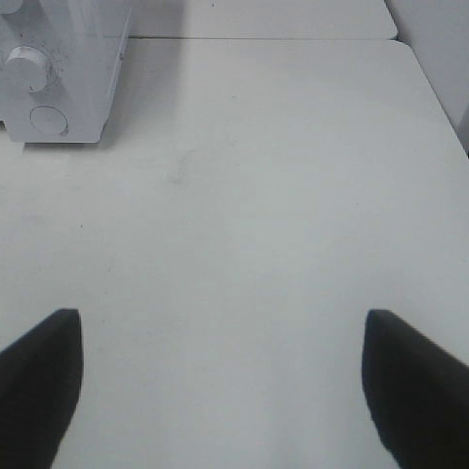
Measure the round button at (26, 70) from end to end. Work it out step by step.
True span ≈ 3.8 cm
Edge pixels: (15, 83), (44, 53)
Apparent span = √((44 - 15)² + (83 - 53)²) = 42 px
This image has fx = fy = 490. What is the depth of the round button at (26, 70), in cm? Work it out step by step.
Depth = focal length · true span / apparent span = 490 · 3.8 / 42 = 44.3 cm
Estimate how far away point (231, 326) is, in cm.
38.7
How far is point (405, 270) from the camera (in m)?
0.428
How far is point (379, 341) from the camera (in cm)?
11.1
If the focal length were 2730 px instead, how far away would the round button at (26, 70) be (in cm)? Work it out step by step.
Depth = focal length · true span / apparent span = 2730 · 3.8 / 42 = 247.0 cm
